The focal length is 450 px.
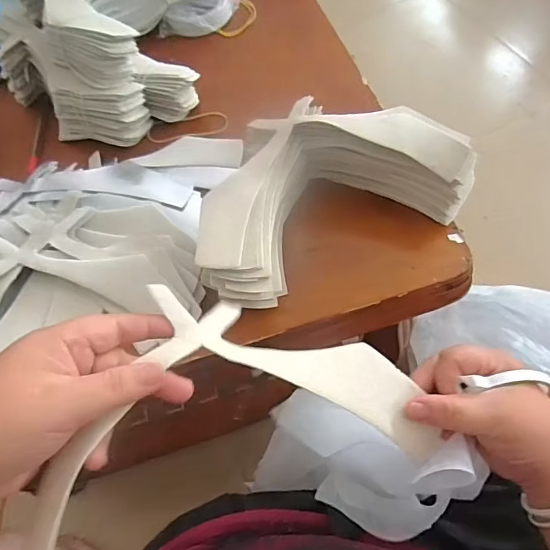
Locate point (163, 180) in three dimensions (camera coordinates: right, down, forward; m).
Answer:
(-0.127, -0.109, 0.525)

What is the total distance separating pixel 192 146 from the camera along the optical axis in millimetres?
562

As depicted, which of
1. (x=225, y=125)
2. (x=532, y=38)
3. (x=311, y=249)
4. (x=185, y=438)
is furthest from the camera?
(x=532, y=38)

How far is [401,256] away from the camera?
486 millimetres

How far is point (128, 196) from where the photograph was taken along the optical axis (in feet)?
1.656

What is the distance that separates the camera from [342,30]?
2.132 m

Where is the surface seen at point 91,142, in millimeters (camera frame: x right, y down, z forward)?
(-227, -166, 573)

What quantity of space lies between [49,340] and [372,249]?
1.099 ft

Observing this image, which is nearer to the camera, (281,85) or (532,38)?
(281,85)

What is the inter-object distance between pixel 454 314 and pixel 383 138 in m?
0.410

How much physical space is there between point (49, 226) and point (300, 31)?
461mm

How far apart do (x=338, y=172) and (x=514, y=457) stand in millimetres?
322

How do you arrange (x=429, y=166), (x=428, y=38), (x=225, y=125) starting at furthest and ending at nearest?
(x=428, y=38) > (x=225, y=125) > (x=429, y=166)

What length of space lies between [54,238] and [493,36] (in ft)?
6.552

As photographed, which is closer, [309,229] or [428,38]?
[309,229]

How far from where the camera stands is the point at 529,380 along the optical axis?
1.029 ft

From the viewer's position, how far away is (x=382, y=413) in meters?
0.314

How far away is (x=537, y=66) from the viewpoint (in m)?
1.711

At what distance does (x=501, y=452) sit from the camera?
0.301 meters

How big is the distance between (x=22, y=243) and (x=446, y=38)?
1.486m

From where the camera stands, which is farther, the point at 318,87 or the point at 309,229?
the point at 318,87

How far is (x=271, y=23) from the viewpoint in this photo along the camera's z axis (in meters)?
0.683

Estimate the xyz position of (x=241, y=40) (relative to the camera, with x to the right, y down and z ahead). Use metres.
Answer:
(-0.050, -0.351, 0.670)
